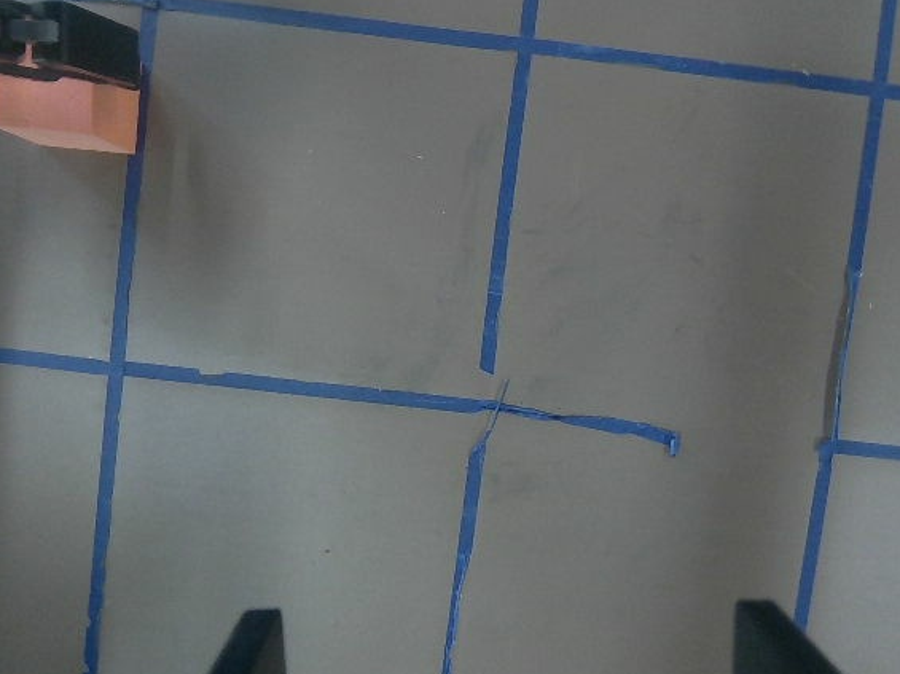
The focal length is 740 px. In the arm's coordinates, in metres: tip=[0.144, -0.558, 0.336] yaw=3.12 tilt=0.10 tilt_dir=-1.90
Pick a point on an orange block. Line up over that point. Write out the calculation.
Orange block: at (69, 113)
Going straight down, the gripper lands at: (457, 438)
Error right in the picture ≈ -0.218 m
Error up in the picture ≈ 0.198 m
Picture right, in the arm's axes = (cos(yaw), sin(yaw)) = (cos(3.12), sin(3.12)) = (-1.000, 0.022)
Picture up, in the arm's axes = (-sin(yaw), cos(yaw)) = (-0.022, -1.000)
Move = error right × picture right + error up × picture up = -0.218 × (-1.000, 0.022) + 0.198 × (-0.022, -1.000) = (0.214, -0.203) m
New position = tip + move = (0.144, -0.558) + (0.214, -0.203) = (0.358, -0.761) m
Distance to move = √(0.214² + (-0.203)²) = 0.295 m
Lined up before the move (within 0.02 m)? 0.295 ≥ 0.02, so no
